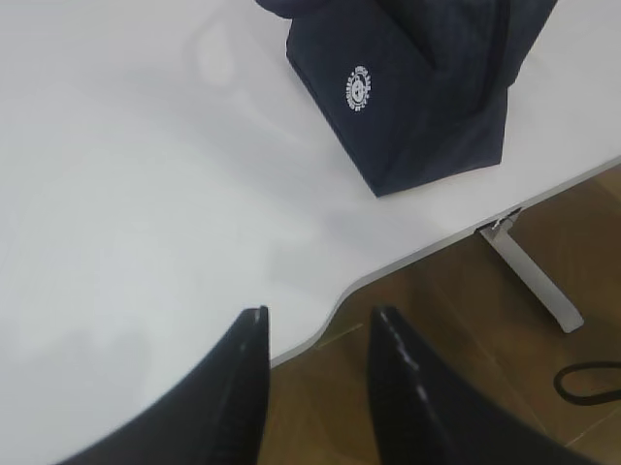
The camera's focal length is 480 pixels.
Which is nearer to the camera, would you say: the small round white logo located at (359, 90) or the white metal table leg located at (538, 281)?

The nearer one is the small round white logo.

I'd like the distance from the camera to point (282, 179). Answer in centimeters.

I'd say 42.9 centimeters.

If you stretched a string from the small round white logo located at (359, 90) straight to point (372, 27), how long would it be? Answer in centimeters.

Around 5.2 centimeters, point to point.

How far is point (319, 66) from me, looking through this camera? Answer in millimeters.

It's 438 millimeters away.

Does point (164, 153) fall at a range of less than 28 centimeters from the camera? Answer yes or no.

no

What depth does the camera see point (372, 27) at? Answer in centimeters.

The depth is 35.6 centimeters.

